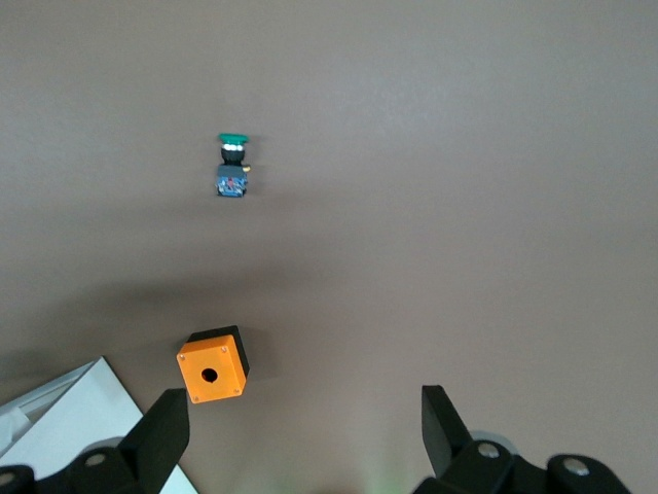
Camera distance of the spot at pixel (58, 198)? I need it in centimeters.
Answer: It's 54 centimeters away.
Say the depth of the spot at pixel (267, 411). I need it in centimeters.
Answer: 63 centimeters from the camera.
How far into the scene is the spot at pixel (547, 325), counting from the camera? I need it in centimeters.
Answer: I'd estimate 60 centimeters.
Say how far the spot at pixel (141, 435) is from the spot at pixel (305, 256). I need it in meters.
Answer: Straight line: 0.45 meters.
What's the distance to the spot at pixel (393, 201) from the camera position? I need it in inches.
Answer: About 21 inches.
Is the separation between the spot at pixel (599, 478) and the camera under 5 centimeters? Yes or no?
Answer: no
